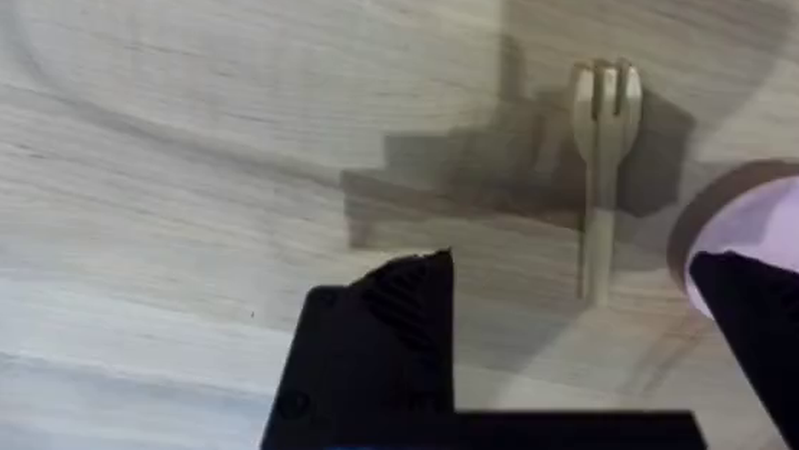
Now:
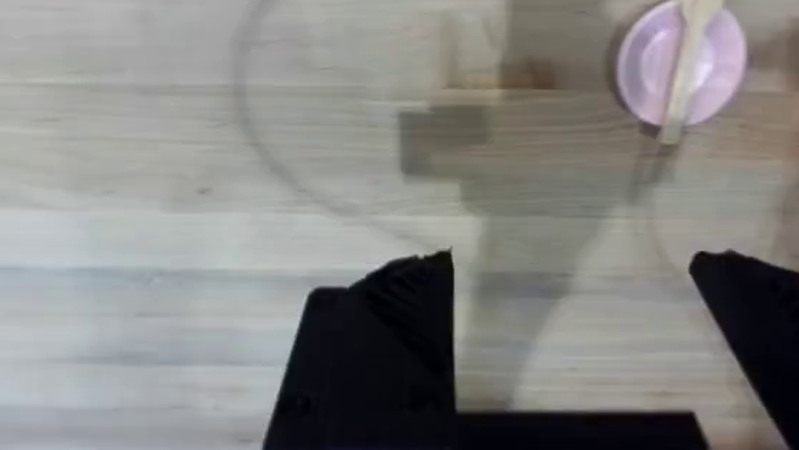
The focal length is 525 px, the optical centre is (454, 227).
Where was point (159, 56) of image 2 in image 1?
out of view
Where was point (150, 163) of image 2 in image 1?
out of view
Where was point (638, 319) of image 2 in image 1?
out of view
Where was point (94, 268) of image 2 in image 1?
out of view
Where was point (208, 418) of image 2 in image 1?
out of view
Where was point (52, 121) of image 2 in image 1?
out of view
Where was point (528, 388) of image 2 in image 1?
out of view
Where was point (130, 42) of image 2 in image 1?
out of view
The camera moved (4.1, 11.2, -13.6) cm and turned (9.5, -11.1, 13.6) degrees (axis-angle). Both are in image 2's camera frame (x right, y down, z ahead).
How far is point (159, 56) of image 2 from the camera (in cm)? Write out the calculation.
Same point in image 1: out of view, so can't triangulate
Depth ≈ 34.3 cm
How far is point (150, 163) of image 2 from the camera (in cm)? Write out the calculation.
Same point in image 1: out of view, so can't triangulate
Depth ≈ 37.1 cm
